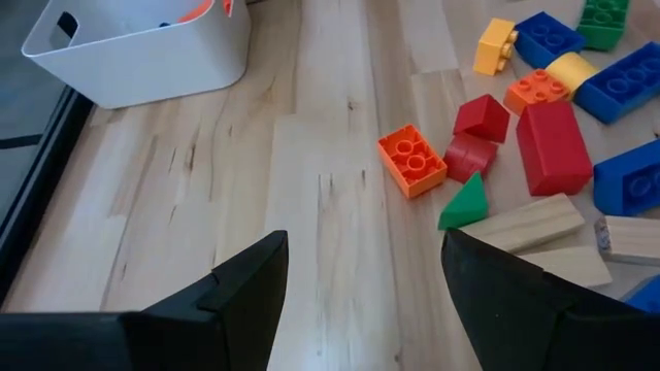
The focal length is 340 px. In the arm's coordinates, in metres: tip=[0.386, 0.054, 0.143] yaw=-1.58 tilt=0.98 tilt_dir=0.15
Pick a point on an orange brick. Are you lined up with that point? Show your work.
Orange brick: at (414, 160)
Spot straight below the gripper: (396, 330)
Error right in the picture ≈ 0.027 m
Error up in the picture ≈ 0.112 m
Picture right, in the arm's axes = (cos(yaw), sin(yaw)) = (cos(-1.58), sin(-1.58)) = (-0.009, -1.000)
Picture up, in the arm's axes = (-sin(yaw), cos(yaw)) = (1.000, -0.009)
Move = error right × picture right + error up × picture up = 0.027 × (-0.009, -1.000) + 0.112 × (1.000, -0.009) = (0.112, -0.028) m
Goal = tip + move = (0.386, 0.054) + (0.112, -0.028) = (0.498, 0.026) m
Distance to move = √(0.112² + (-0.028)²) = 0.115 m
Lined up (within 0.02 m)? 0.115 ≥ 0.02, so no
